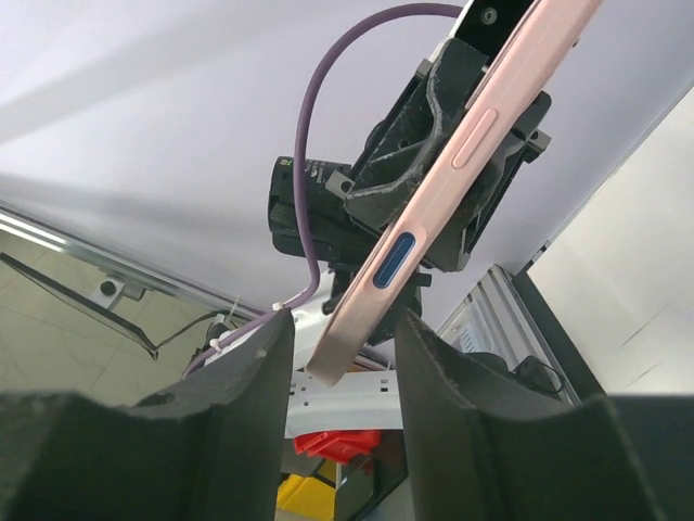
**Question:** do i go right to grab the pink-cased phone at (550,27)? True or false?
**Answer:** True

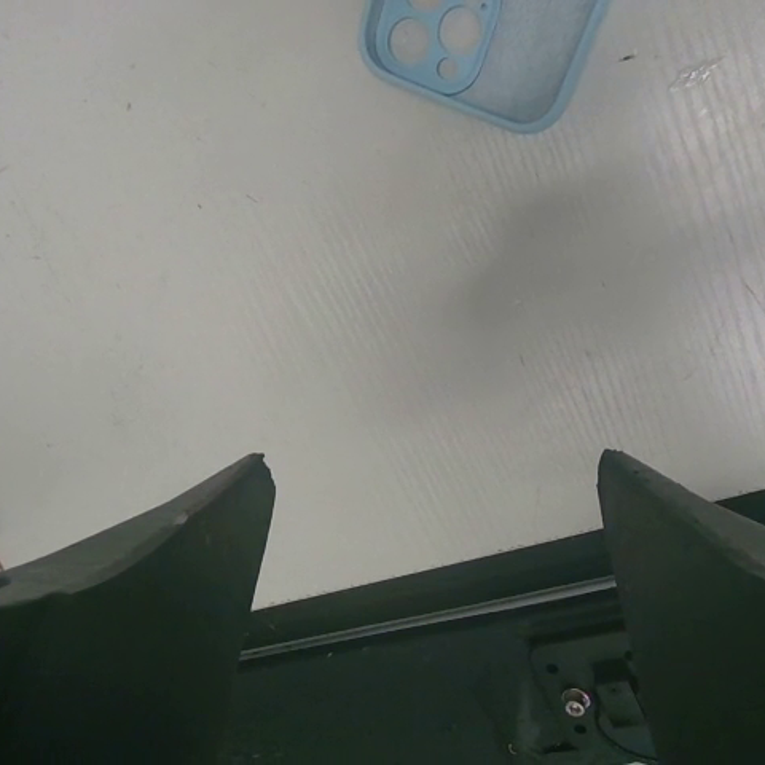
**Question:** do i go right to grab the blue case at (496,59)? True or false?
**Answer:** True

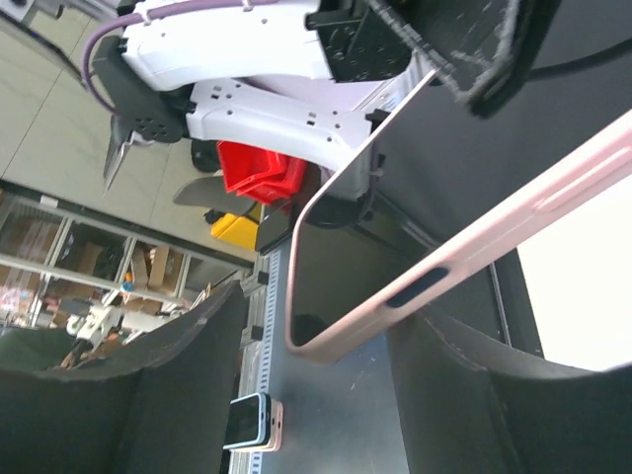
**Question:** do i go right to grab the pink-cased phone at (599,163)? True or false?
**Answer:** True

